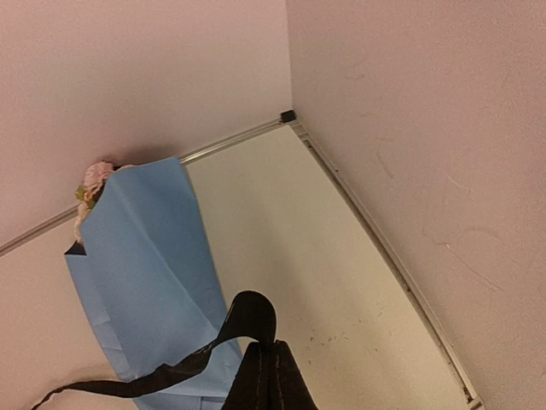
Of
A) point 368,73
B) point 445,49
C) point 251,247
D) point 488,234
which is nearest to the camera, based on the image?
point 445,49

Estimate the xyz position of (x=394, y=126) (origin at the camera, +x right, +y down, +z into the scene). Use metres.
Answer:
(0.162, -0.100, 0.341)

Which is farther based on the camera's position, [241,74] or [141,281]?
[241,74]

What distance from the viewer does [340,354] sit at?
14.31 inches

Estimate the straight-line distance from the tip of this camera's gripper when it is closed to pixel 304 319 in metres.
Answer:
0.328

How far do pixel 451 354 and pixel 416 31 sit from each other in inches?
16.80

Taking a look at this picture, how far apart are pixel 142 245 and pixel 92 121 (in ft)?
0.882

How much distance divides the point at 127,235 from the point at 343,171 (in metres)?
0.387

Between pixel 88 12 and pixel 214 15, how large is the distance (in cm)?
20.8

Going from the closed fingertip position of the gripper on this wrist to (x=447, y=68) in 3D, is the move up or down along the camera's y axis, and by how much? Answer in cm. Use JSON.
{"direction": "up", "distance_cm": 17.9}

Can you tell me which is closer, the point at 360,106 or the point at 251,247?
the point at 360,106

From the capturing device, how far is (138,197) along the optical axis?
424 mm

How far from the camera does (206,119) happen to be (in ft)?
1.916

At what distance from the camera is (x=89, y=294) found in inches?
16.16

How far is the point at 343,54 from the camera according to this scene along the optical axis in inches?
14.68

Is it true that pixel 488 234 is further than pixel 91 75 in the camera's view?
No

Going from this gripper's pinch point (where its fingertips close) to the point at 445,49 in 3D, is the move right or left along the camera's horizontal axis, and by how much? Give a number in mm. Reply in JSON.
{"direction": "right", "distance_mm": 163}

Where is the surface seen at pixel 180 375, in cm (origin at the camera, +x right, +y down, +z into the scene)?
(-11.3, 22.3, 33.2)

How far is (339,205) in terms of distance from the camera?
0.496 m

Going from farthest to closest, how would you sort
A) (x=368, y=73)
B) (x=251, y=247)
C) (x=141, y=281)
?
(x=251, y=247) > (x=141, y=281) > (x=368, y=73)

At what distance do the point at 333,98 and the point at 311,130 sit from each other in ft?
0.450

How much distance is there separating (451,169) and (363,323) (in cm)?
24.2

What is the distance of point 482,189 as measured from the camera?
9.36 inches

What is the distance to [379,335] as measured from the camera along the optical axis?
0.370m

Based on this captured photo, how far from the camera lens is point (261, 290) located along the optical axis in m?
0.430

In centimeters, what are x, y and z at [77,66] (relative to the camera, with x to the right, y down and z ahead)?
(-31.3, -22.9, 37.8)

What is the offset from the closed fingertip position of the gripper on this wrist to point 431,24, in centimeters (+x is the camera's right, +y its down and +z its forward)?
(15.2, -22.1, 11.6)
